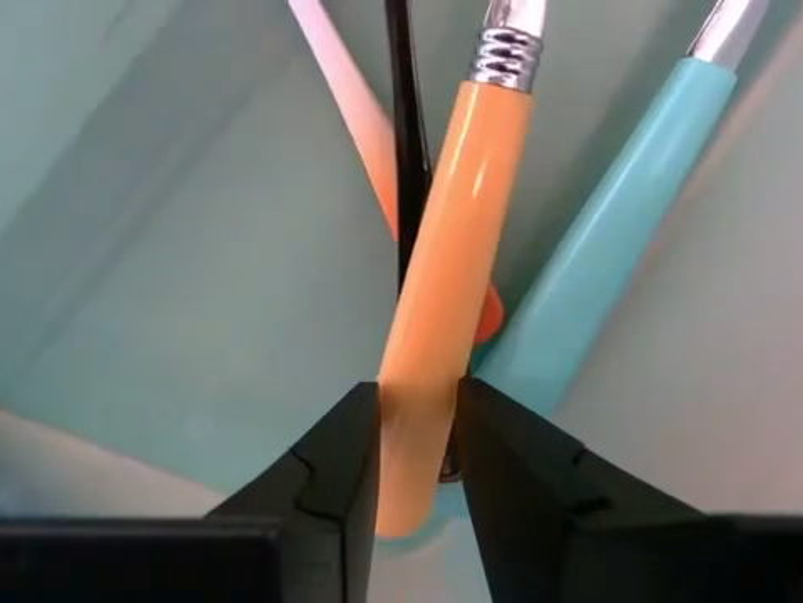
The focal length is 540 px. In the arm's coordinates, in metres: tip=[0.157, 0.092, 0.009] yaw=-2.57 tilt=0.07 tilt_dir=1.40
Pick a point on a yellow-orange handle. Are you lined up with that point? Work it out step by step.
Yellow-orange handle: at (437, 315)
Spot straight below the gripper: (419, 401)
Error right in the picture ≈ 0.002 m
Error up in the picture ≈ 0.020 m
Picture right, in the arm's axes = (cos(yaw), sin(yaw)) = (cos(-2.57), sin(-2.57)) = (-0.841, -0.541)
Picture up, in the arm's axes = (-sin(yaw), cos(yaw)) = (0.541, -0.841)
Move = error right * picture right + error up * picture up = 0.002 * (-0.841, -0.541) + 0.020 * (0.541, -0.841) = (0.009, -0.018) m
Goal = tip + move = (0.157, 0.092) + (0.009, -0.018) = (0.166, 0.074) m
Length of the move = sqrt(0.009^2 + (-0.018)^2) = 0.02012 m
Lined up (within 0.02 m)? 0.02012 >= 0.02, so no
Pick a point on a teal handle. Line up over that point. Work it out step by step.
Teal handle: at (529, 367)
Spot straight below the gripper: (419, 401)
Error right in the picture ≈ 0.023 m
Error up in the picture ≈ 0.004 m
Picture right, in the arm's axes = (cos(yaw), sin(yaw)) = (cos(-2.57), sin(-2.57)) = (-0.841, -0.541)
Picture up, in the arm's axes = (-sin(yaw), cos(yaw)) = (0.541, -0.841)
Move = error right * picture right + error up * picture up = 0.023 * (-0.841, -0.541) + 0.004 * (0.541, -0.841) = (-0.017, -0.016) m
Goal = tip + move = (0.157, 0.092) + (-0.017, -0.016) = (0.140, 0.076) m
Length of the move = sqrt((-0.017)^2 + (-0.016)^2) = 0.023 m
Lined up to begin with (within 0.02 m)? 0.023 >= 0.02, so no
